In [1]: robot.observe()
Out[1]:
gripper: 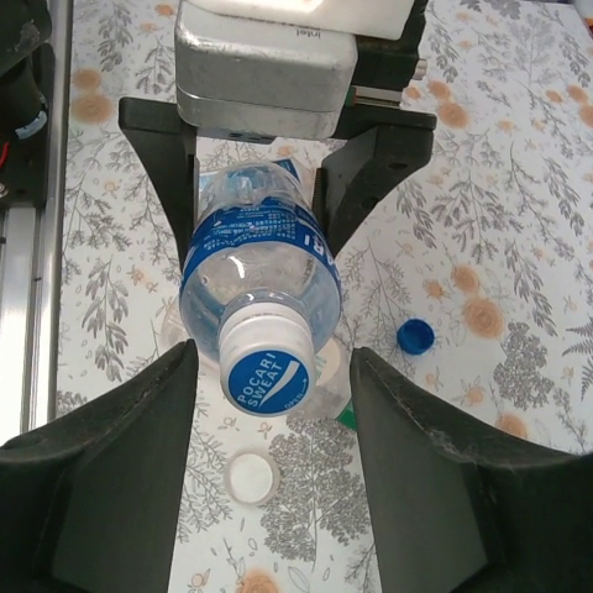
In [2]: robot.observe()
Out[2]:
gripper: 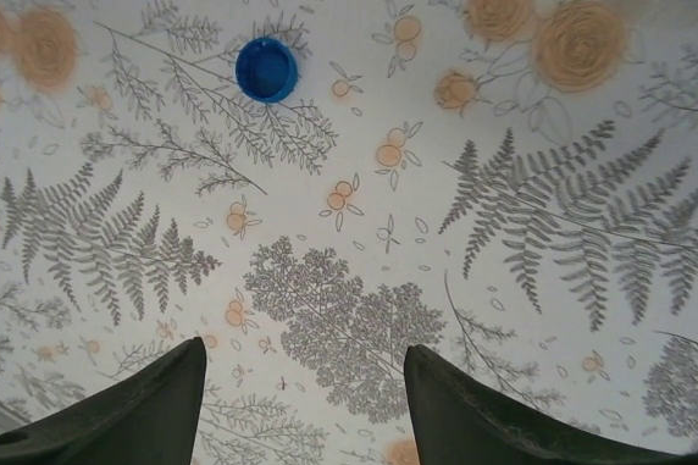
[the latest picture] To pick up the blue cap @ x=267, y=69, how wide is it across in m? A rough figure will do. 0.03 metres
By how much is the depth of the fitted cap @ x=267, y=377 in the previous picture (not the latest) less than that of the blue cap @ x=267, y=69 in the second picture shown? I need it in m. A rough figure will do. 0.11 metres
